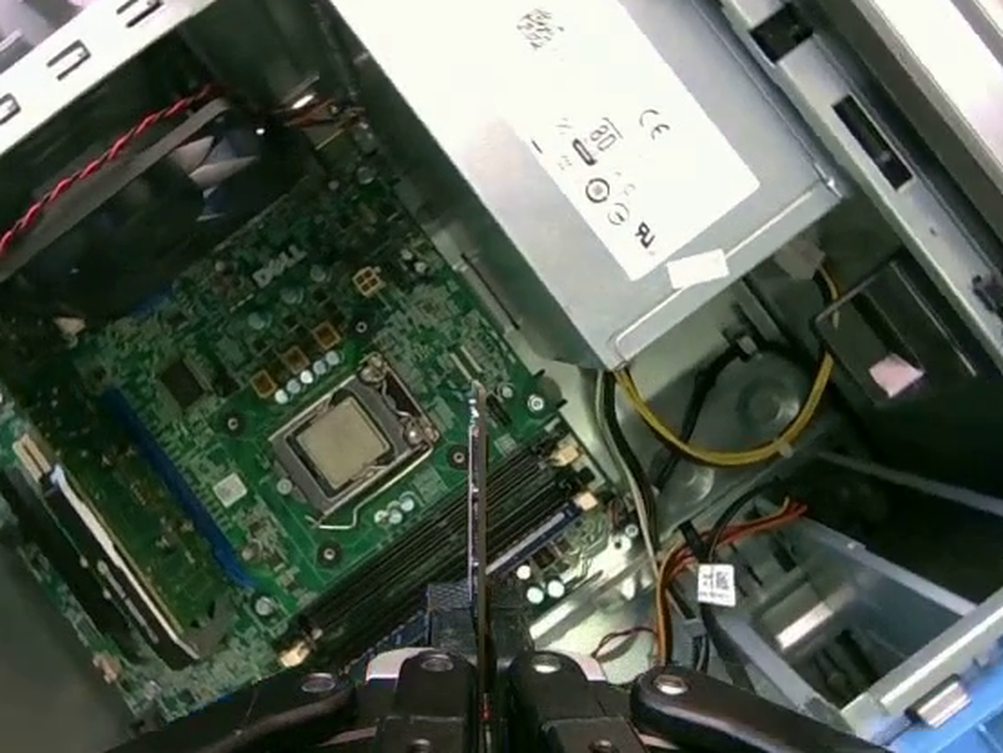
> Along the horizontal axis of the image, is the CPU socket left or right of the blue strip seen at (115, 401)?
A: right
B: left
A
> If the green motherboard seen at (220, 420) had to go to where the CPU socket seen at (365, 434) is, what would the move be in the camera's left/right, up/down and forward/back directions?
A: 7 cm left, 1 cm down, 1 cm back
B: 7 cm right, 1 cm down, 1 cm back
B
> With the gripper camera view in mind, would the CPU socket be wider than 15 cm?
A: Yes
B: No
B
